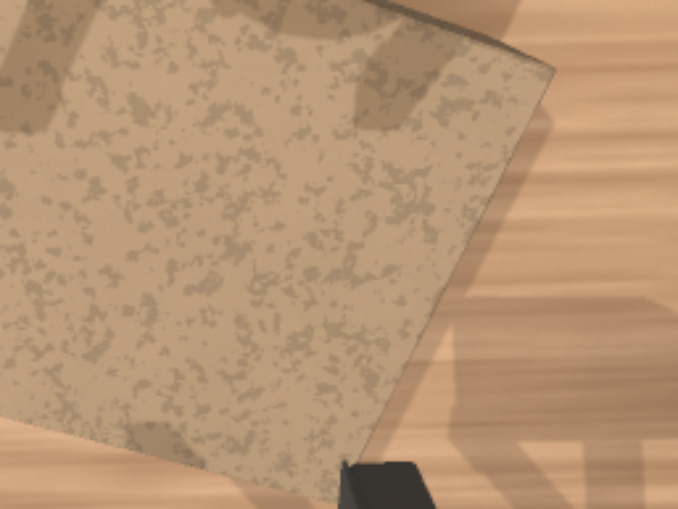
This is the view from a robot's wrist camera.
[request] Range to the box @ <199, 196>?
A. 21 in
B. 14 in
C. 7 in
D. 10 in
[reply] C
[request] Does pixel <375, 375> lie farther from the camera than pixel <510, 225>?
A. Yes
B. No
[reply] B
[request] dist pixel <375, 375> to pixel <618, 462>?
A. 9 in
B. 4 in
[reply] B
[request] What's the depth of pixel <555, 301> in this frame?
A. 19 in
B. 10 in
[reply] B
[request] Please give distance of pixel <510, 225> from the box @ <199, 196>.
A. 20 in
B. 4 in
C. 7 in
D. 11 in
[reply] B
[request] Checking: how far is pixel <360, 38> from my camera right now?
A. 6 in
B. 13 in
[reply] A
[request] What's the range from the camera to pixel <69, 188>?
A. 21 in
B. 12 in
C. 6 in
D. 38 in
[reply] C
